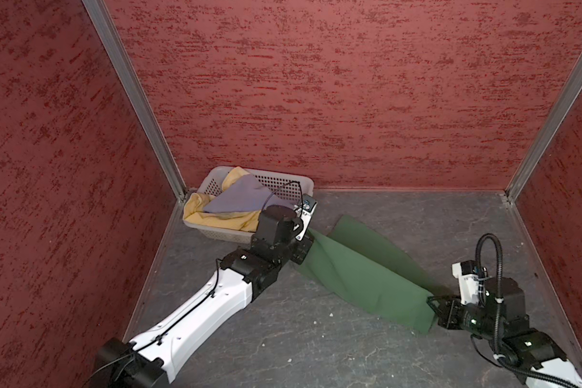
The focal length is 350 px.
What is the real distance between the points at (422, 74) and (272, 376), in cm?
87.5
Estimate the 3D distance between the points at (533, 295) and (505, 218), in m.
0.295
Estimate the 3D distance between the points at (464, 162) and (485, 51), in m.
0.380
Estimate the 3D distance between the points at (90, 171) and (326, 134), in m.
0.638
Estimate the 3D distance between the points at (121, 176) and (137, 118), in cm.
19.7
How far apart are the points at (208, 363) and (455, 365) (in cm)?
61.3
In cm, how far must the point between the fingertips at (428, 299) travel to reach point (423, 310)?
2.7
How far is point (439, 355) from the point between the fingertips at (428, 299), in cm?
17.2
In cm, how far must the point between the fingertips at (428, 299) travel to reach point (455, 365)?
19.7
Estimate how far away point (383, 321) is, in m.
0.933
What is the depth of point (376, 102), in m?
1.015
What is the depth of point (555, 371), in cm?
53.6
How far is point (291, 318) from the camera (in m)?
0.939
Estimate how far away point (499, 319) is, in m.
0.612
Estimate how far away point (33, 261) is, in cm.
65.3
